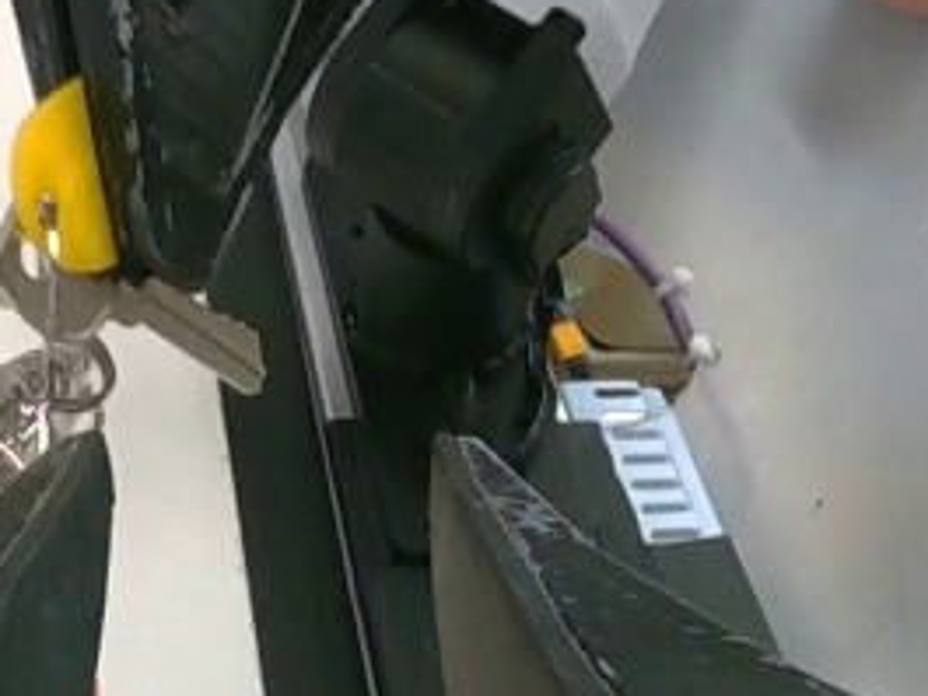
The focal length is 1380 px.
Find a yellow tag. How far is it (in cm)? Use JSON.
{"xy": [50, 162], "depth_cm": 16.3}
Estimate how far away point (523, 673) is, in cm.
9.5
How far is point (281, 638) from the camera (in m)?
0.434
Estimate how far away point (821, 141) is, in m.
0.632
